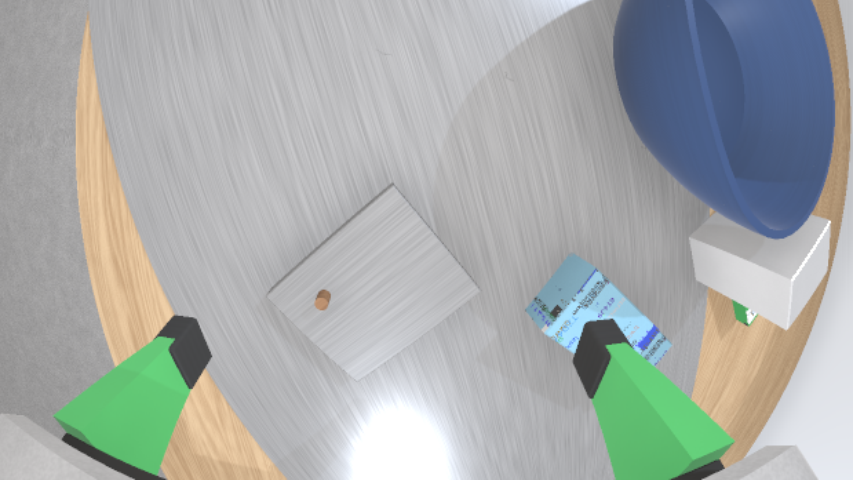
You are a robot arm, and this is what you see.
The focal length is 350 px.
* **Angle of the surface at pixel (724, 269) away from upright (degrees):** 0 deg
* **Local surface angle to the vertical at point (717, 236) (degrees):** 0 deg
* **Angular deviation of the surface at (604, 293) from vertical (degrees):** 90 deg
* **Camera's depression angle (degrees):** 73 deg
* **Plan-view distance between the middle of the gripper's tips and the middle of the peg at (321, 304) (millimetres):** 25 millimeters
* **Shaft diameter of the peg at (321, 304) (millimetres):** 6 millimeters
